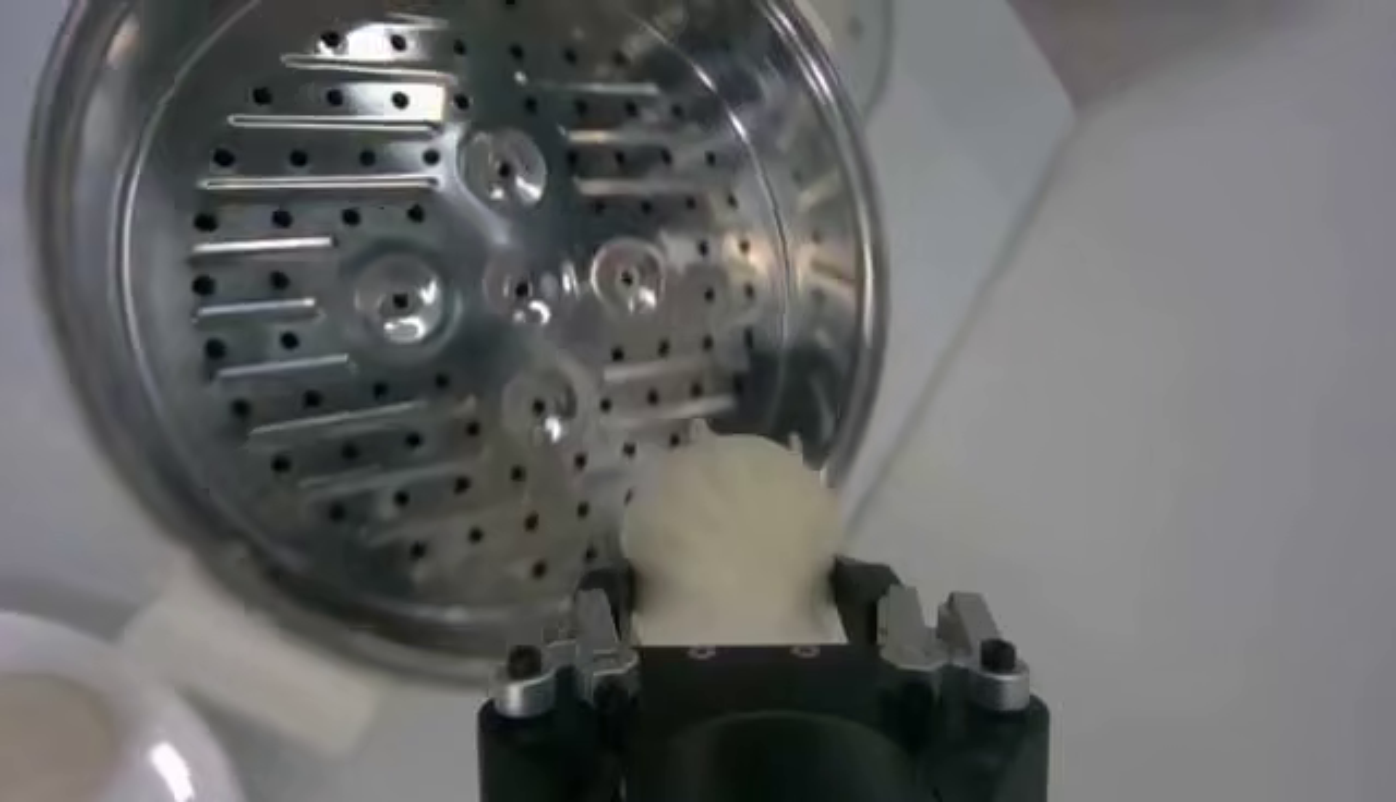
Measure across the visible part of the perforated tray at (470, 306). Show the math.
Physical span ≈ 31.0 cm
Edge pixels: (62, 338), (882, 338)
Apparent span = 882 - 62 = 820 px
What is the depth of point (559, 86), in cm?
33.2
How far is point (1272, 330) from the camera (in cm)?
46.2
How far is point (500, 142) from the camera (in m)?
0.32
